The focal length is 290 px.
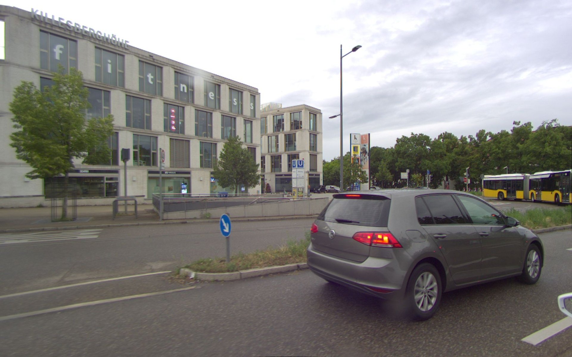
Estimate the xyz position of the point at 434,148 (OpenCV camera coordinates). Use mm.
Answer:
(33490, -7034, 66969)

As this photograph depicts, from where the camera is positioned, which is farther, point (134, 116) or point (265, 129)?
point (265, 129)

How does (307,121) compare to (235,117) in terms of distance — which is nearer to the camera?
(235,117)

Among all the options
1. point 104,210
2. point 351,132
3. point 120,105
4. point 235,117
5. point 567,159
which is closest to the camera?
point 104,210

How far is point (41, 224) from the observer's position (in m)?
11.0

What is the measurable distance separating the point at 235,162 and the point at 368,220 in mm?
27924

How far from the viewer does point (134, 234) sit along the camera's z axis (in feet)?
32.7

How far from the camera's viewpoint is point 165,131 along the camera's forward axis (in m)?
34.3

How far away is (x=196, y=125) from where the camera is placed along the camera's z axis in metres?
38.1

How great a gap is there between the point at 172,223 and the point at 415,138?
66.2m

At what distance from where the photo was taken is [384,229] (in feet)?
14.4

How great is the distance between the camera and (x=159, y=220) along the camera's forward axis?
42.5 ft

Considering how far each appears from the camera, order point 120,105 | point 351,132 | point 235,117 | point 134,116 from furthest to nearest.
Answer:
point 351,132 > point 235,117 > point 134,116 > point 120,105

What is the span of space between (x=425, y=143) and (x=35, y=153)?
234 feet

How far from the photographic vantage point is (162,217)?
13448 mm

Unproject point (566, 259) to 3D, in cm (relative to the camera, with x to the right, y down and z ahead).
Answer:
(561, 152, 591)

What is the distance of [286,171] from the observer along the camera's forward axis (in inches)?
2299

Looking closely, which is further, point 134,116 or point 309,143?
point 309,143

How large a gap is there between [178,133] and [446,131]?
71018 mm

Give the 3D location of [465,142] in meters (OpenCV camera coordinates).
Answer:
(45.79, -9.39, 75.85)

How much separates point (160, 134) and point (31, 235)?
1041 inches

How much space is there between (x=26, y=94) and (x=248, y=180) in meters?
19.8

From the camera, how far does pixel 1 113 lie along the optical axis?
2368 centimetres
